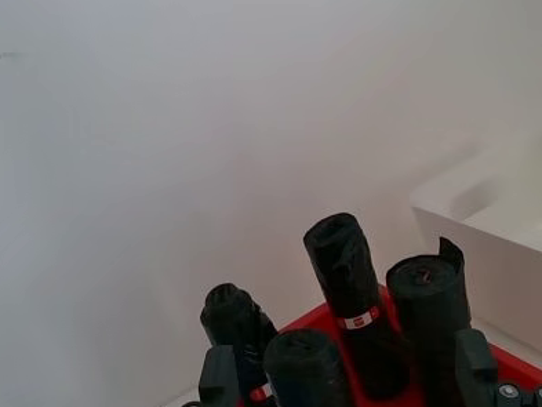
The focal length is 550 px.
The depth of the surface at (513, 229) minus the depth of the surface at (352, 371) comes out to 12.2 cm.
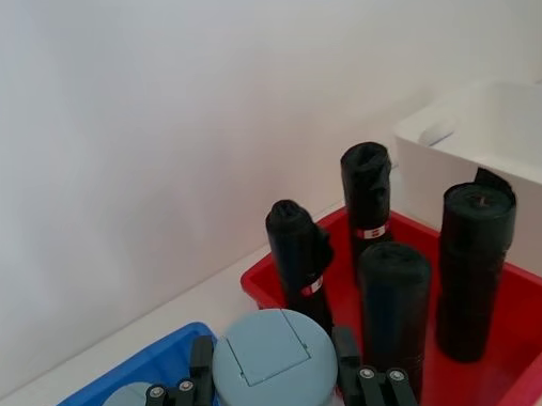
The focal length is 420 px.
The depth of the surface at (489, 311) minus the depth of the surface at (376, 397) comes out to 18.2 cm.
